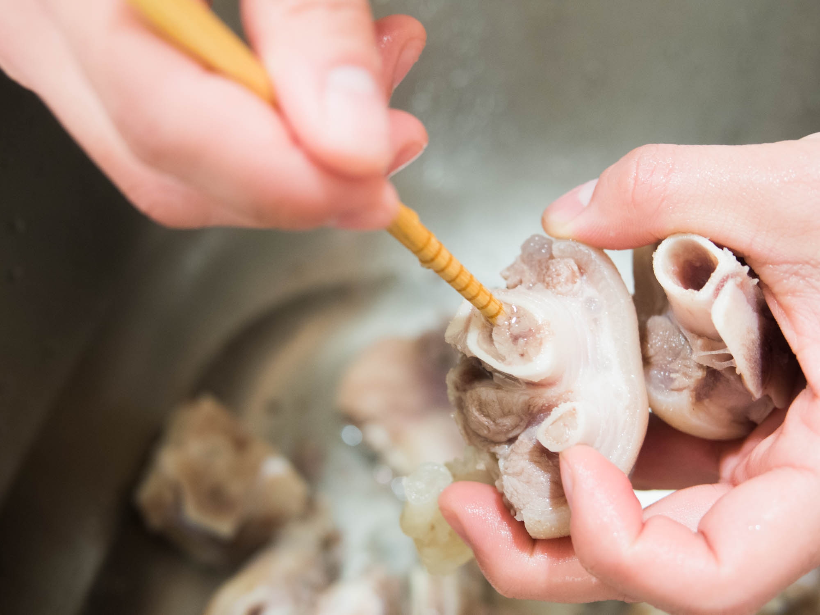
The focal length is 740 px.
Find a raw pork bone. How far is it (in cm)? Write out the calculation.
Location: (551, 375)
Endpoints: (531, 535), (566, 240)
Size in the image = √((566 - 531)² + (535 - 240)²) = 297 px
Actual size ≈ 6.2 cm
Depth = focal length · actual size / size in the image = 740 · 6.2 / 297 = 15.4 cm
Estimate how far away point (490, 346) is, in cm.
15.2
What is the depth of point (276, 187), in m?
0.104
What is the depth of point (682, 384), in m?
0.159
